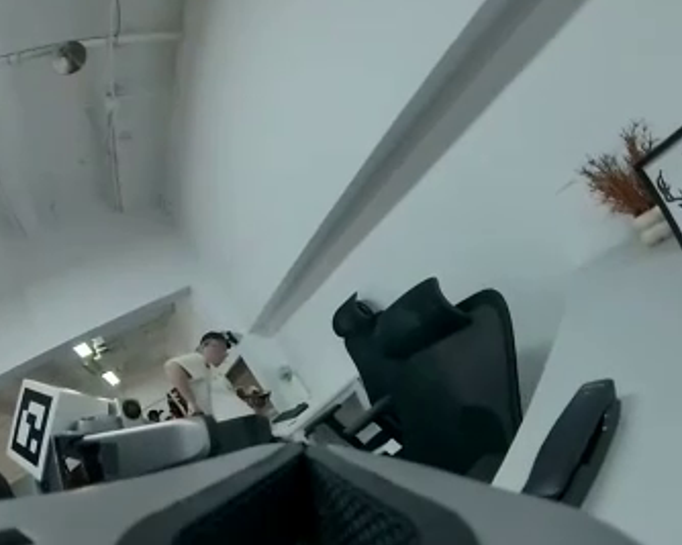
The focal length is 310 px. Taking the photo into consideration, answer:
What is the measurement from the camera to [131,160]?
206.6 centimetres

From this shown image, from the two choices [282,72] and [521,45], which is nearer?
[521,45]

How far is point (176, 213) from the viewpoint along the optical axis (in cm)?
251.5

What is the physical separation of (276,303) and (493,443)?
1.615 metres

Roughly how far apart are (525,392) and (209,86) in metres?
2.113

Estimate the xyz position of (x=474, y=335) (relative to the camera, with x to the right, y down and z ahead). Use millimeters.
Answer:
(347, 159, 757)

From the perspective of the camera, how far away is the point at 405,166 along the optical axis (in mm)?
1117

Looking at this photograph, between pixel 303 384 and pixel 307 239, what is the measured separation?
1.377m

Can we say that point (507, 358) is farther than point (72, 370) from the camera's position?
No

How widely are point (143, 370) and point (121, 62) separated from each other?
4069mm

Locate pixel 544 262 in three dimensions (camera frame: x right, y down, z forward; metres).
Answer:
(0.645, -0.040, 0.895)

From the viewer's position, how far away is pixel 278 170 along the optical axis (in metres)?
1.392

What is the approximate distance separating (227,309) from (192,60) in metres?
1.818

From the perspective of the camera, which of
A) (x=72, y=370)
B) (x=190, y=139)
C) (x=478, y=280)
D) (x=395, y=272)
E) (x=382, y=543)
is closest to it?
(x=382, y=543)

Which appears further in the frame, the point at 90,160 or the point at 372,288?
the point at 90,160

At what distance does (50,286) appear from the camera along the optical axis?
1823mm

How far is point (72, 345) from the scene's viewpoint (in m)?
1.819

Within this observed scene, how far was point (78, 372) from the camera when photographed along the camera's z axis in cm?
343.5

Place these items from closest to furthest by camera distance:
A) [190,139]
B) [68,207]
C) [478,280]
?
[478,280], [190,139], [68,207]

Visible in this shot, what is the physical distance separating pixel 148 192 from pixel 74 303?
1.159 metres

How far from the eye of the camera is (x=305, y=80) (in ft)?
3.579

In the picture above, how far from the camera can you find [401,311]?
92.2cm

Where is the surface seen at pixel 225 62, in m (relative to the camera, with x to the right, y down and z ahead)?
(-0.557, -1.063, 1.337)
